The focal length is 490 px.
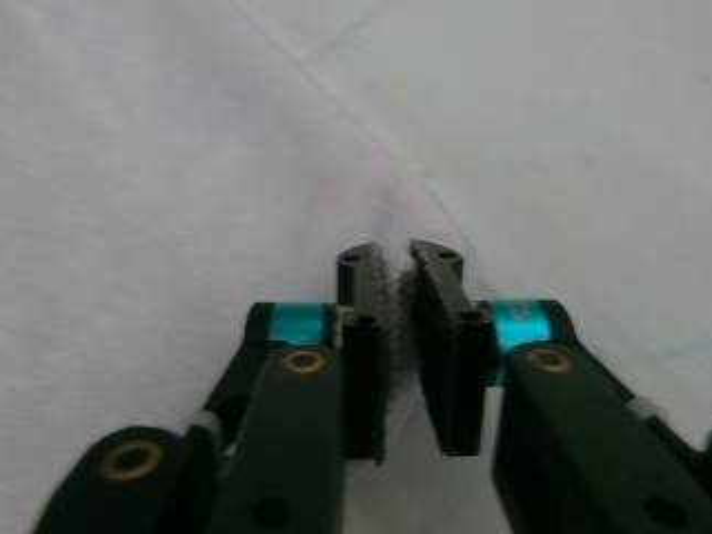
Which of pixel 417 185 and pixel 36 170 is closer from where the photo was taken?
pixel 417 185

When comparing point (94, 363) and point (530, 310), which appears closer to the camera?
point (530, 310)

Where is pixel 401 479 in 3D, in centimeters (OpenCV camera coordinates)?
(1.0, 4.5, 10.2)

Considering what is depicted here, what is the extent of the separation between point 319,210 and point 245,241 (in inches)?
0.93

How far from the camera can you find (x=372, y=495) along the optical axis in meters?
0.103

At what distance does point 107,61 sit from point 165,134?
0.159ft

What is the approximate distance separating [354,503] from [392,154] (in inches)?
3.38

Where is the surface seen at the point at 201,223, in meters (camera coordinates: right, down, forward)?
(-0.044, -0.012, 0.135)

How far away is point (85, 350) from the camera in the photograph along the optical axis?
0.126 metres

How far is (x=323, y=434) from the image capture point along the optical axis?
5.7 cm

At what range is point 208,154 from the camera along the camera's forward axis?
0.145 meters

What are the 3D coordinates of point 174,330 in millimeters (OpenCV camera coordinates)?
(-47, 16, 124)

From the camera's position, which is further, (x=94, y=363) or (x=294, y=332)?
(x=94, y=363)

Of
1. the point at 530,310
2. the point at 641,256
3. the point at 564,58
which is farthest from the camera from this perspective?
the point at 564,58

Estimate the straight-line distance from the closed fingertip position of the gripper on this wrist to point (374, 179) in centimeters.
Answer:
2.8

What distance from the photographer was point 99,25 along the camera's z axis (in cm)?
18.2

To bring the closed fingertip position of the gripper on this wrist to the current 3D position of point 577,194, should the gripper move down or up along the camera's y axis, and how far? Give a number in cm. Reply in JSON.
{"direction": "up", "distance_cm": 2.4}

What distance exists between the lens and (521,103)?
0.130 m

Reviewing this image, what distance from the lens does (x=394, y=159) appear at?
127mm

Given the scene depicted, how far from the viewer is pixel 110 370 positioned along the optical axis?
0.402 ft

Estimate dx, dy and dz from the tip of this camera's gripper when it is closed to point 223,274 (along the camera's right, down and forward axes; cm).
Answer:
(-4.0, -0.4, 1.0)

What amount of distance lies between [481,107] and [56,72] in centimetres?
15.4

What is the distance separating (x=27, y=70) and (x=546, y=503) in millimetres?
217

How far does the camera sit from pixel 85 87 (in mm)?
169

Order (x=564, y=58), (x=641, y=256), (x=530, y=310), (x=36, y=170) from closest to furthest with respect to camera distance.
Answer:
(x=530, y=310) < (x=641, y=256) < (x=564, y=58) < (x=36, y=170)

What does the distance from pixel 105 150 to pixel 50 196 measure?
23mm

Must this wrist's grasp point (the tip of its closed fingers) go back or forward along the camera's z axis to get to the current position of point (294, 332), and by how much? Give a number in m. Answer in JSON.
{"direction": "back", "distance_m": 0.029}
